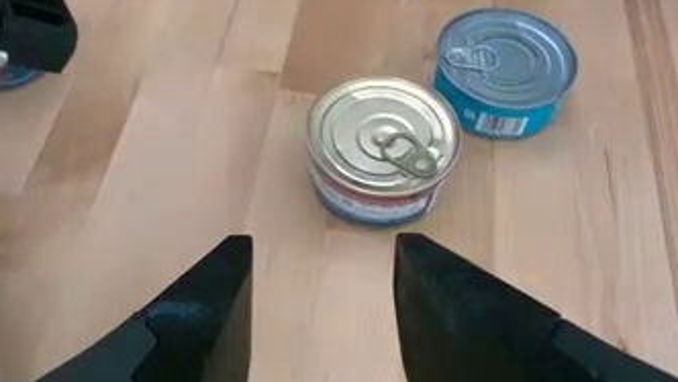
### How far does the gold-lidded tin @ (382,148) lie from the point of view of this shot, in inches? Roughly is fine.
15 in

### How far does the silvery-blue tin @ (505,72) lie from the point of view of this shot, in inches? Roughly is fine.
16 in

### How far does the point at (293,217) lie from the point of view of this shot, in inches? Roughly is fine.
15 in

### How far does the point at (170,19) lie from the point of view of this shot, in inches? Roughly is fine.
19 in

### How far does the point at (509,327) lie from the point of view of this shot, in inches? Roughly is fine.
3 in

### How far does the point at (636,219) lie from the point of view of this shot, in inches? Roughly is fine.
16 in

